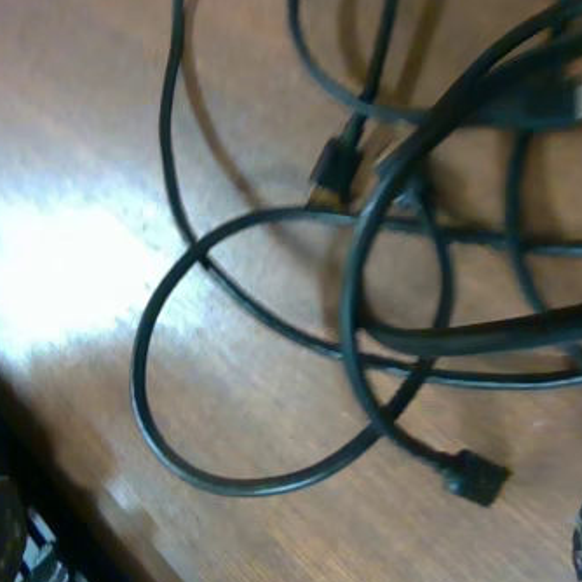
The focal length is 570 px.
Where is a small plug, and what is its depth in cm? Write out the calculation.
Position in the image: (474, 478)
Edges: (464, 497), (482, 459)
Apparent span = √((482 - 464)² + (497 - 459)²) = 42 px
Physical span ≈ 1.4 cm
Depth = focal length × physical span / apparent span = 570 × 1.4 / 42 = 19.0 cm
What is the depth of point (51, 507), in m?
0.290
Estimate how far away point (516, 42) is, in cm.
19.5
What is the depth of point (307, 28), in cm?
24.3
